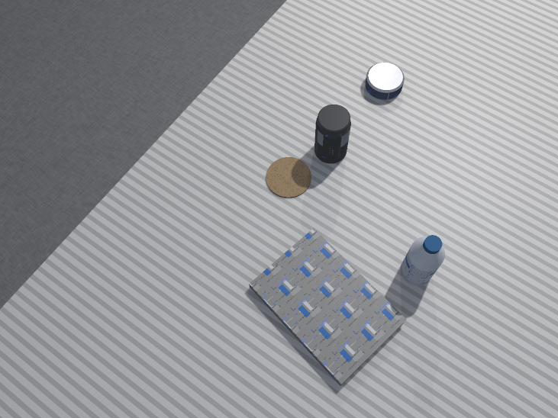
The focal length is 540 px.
Please report the distance between the lens and the bottle at pixel 422,260. Give it in cm.
=> Roughly 94.7 centimetres from the viewpoint.
Depth estimate for the jar at pixel 332,133, please. Give it in cm.
=> Maybe 105.8 centimetres.
From this vantage point, how far off is pixel 454,161? Give it in cm.
=> The camera is 115.9 centimetres from pixel 454,161.
